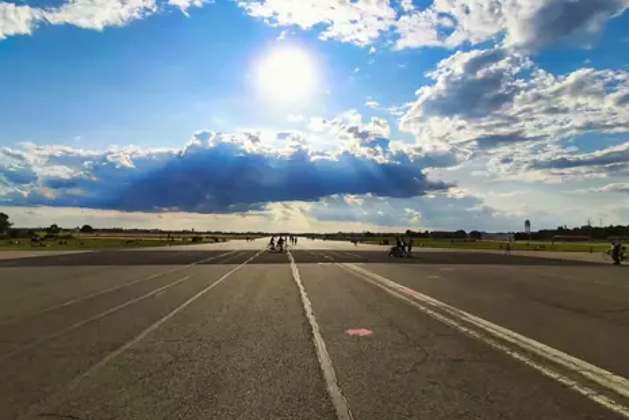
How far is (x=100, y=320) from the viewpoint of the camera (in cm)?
1422

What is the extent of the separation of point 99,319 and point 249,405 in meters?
8.83

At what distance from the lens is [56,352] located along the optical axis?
1018cm

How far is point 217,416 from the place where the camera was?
21.1ft

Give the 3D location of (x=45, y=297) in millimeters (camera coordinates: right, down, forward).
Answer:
(-8908, 2892, 19608)

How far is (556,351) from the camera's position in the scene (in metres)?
10.5

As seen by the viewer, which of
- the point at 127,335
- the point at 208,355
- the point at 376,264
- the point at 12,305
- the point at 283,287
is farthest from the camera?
the point at 376,264

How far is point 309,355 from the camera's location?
993 centimetres

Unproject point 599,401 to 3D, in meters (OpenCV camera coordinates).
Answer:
(3.38, 2.26, 7.21)

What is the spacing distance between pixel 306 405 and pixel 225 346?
13.8 ft

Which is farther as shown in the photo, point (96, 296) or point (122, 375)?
point (96, 296)

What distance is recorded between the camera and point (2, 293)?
829 inches

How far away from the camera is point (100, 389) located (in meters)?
7.69

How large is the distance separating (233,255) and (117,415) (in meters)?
52.0

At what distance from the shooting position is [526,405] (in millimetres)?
6990

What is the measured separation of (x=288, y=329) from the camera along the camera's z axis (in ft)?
41.9

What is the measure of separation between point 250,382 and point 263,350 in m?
2.40

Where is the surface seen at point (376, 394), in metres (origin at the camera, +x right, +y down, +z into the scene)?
(0.76, 2.25, 7.37)

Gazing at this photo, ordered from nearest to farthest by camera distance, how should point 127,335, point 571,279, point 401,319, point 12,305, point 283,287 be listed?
point 127,335 < point 401,319 < point 12,305 < point 283,287 < point 571,279

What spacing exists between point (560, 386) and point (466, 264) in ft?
115

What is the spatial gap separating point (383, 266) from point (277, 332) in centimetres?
2707

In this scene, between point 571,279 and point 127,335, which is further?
point 571,279

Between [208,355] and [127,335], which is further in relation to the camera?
[127,335]
